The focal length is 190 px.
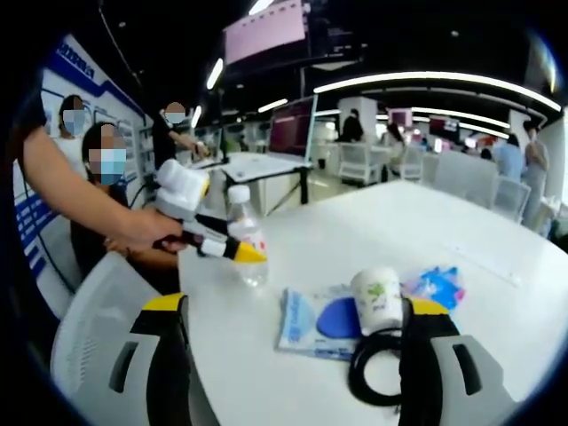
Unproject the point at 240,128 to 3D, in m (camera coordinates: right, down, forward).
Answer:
(-1.365, -2.329, 4.476)

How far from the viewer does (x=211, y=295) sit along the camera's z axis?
297 mm

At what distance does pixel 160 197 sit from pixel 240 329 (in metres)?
0.221

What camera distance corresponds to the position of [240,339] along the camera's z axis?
0.716ft

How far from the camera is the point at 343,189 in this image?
3.265 meters

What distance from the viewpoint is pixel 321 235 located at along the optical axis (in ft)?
1.572

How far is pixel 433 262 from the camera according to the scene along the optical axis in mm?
329

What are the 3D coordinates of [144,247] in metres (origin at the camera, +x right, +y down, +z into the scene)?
(-0.227, 0.048, 0.220)

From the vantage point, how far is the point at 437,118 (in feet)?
7.059

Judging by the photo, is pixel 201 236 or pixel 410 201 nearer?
pixel 201 236

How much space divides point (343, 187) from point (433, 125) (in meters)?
2.091

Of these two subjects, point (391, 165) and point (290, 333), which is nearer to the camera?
point (290, 333)

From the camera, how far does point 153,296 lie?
0.733 ft

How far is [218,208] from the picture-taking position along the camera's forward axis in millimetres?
1720

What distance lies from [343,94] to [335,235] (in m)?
5.308

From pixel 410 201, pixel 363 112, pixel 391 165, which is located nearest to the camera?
pixel 410 201

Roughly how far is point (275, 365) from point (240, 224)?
0.206 metres

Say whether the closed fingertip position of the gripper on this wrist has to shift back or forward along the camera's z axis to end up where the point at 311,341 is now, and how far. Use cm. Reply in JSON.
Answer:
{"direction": "forward", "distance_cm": 8.1}

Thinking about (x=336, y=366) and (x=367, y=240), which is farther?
(x=367, y=240)

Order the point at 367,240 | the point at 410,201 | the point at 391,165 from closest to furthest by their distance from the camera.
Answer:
the point at 367,240
the point at 410,201
the point at 391,165

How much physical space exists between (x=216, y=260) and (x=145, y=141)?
4.540 m

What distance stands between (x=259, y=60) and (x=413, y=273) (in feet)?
2.737

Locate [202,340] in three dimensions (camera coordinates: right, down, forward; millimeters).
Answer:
(-132, 183, 209)

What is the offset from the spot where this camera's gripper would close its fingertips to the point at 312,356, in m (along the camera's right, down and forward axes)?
(0.015, 0.125, 0.065)

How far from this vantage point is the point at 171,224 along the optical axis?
22.3cm

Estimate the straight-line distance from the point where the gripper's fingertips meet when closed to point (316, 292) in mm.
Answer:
187

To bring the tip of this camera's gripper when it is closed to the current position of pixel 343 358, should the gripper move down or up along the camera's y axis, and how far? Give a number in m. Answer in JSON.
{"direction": "down", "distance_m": 0.123}
